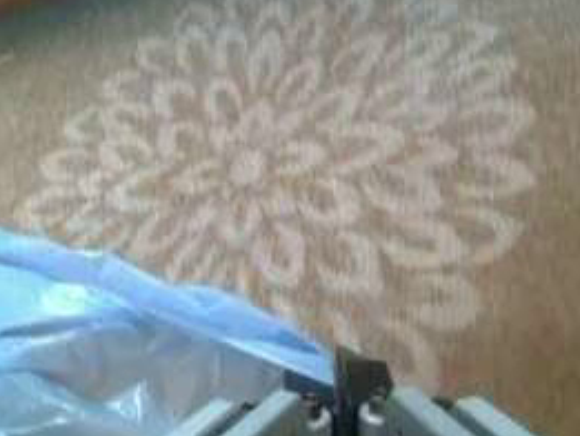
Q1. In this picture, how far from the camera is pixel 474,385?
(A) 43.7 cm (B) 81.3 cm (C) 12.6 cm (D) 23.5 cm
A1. (A)

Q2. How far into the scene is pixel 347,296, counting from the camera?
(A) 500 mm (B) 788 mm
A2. (A)

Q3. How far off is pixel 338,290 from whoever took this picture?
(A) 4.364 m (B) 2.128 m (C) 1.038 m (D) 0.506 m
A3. (D)

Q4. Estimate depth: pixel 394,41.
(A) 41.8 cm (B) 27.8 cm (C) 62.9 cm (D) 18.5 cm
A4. (C)

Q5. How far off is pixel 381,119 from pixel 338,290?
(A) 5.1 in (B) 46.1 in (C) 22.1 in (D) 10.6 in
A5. (A)

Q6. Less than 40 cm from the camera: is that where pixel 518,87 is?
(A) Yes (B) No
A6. (B)

